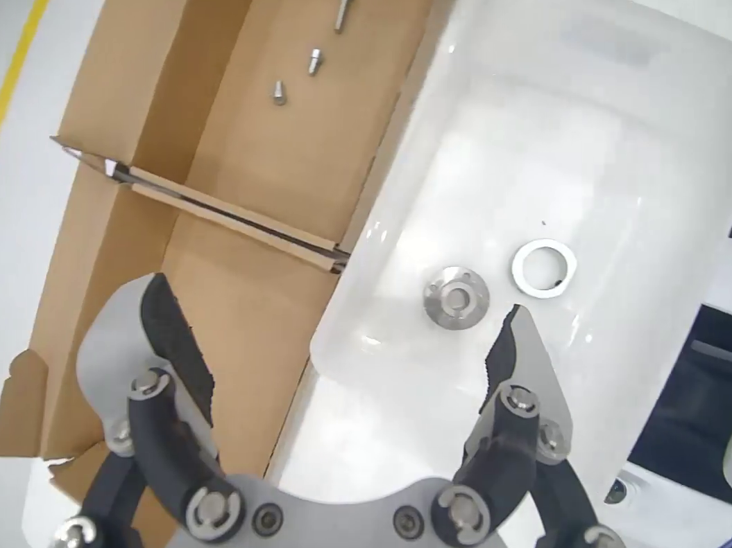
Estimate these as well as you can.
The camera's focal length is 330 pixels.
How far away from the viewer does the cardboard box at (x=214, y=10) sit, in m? 0.307 m
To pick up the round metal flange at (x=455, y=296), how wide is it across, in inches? 2.1 in
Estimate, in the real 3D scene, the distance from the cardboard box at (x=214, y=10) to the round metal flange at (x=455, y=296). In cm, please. 35.6 cm
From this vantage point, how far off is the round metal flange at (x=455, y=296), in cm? 28.2 cm
